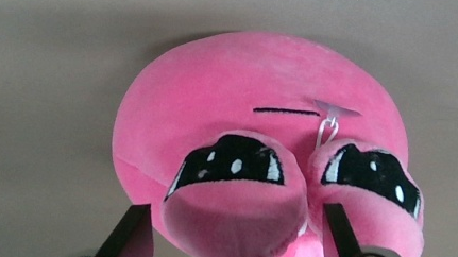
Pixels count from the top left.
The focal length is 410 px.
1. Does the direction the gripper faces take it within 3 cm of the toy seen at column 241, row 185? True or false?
True.
